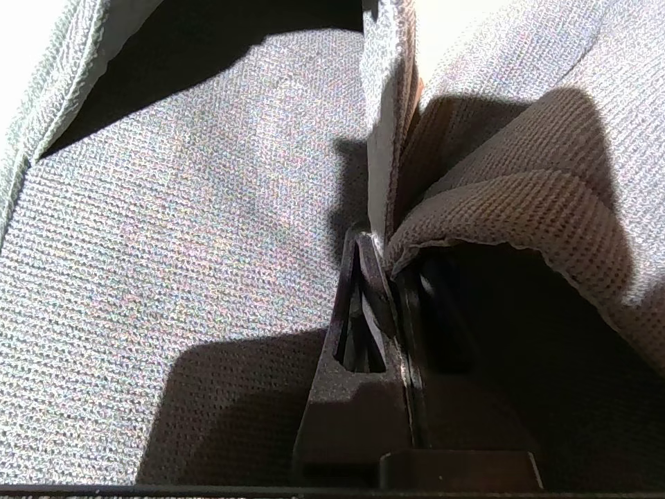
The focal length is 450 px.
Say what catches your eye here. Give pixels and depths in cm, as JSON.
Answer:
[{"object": "slippers", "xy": [183, 207], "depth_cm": 10.5}]

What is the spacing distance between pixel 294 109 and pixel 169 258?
2.00 inches

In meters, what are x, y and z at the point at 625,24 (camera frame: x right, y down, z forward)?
(0.081, -0.062, 0.118)

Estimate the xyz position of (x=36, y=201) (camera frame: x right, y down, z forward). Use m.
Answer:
(-0.066, -0.011, 0.101)

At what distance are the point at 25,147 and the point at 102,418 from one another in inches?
2.39

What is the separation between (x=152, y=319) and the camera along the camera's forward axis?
0.098 m

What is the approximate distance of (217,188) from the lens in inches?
4.25

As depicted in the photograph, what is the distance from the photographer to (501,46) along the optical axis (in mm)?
121

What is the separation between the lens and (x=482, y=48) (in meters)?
0.121

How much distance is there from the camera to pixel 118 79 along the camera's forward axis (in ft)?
0.361

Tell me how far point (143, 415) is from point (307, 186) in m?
0.064

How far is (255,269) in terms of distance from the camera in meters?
0.103

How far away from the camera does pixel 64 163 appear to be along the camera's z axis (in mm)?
104

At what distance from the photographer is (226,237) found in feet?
0.342

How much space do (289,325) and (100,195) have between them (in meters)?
0.052
